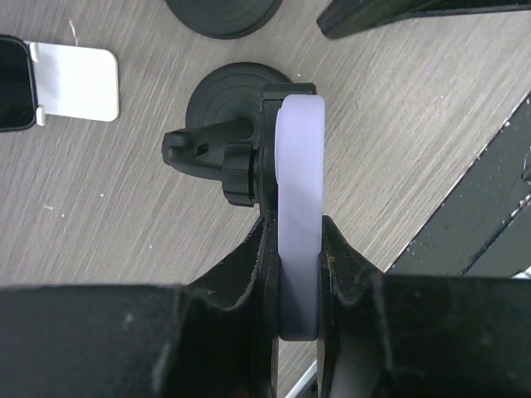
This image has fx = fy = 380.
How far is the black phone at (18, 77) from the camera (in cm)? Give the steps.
True size ~ 7.1 cm
Edges: (18, 39), (18, 129)
Size in the image = 129 - 39 = 90 px
Depth = focal length * true size / size in the image = 380 * 7.1 / 90 = 30.0 cm
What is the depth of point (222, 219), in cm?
37.6
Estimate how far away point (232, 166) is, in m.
0.157
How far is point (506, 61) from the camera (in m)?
0.306
